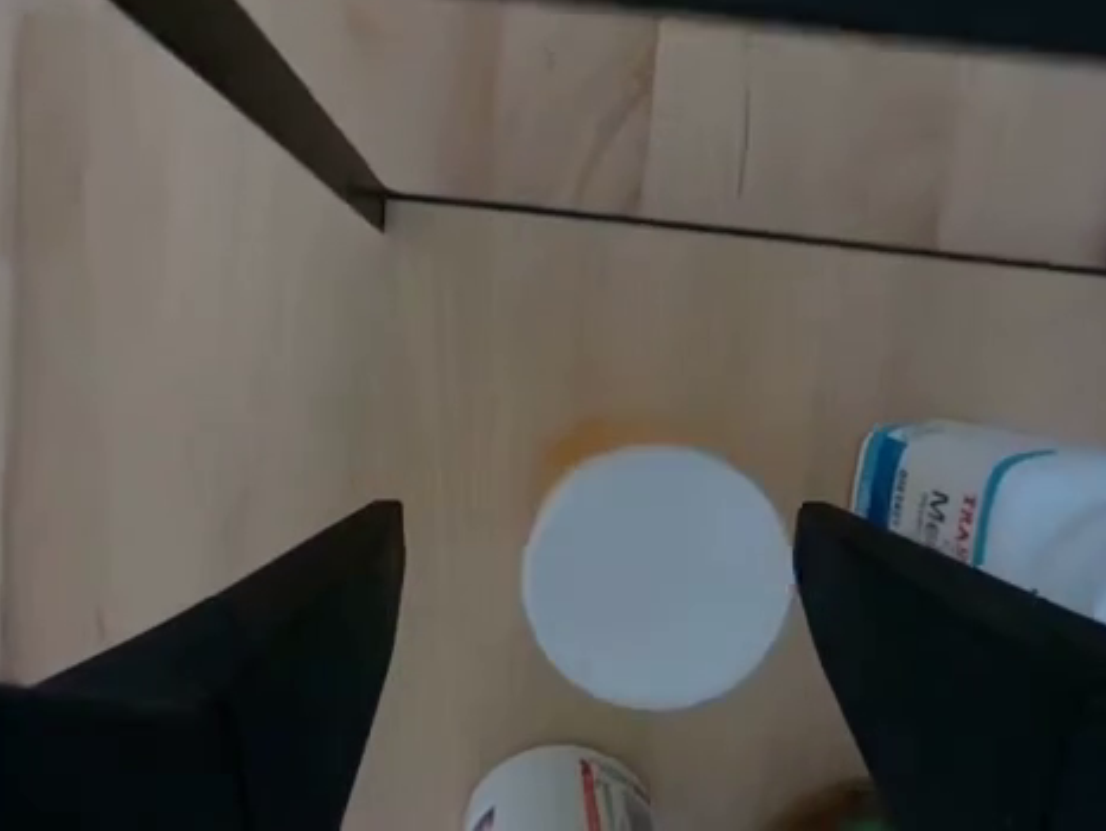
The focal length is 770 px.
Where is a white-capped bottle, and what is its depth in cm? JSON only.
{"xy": [656, 571], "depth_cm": 12.8}
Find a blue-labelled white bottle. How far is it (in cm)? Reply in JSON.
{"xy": [1014, 514], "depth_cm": 13.4}
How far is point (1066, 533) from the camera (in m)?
0.125
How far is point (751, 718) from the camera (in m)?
0.201
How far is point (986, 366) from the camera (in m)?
0.194
